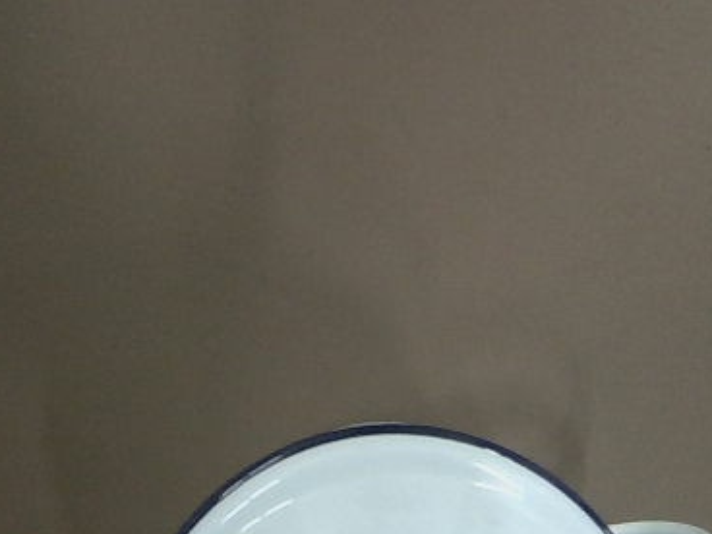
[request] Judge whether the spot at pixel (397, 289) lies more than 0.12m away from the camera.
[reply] yes
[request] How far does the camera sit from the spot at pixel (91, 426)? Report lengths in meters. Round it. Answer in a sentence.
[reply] The distance from the camera to the spot at pixel (91, 426) comes out to 0.28m.
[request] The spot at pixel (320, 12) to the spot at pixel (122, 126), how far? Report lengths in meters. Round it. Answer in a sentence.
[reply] Measured point to point, the spot at pixel (320, 12) and the spot at pixel (122, 126) are 0.07m apart.
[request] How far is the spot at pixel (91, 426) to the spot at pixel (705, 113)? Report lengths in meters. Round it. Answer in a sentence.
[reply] The vector from the spot at pixel (91, 426) to the spot at pixel (705, 113) has a length of 0.22m.
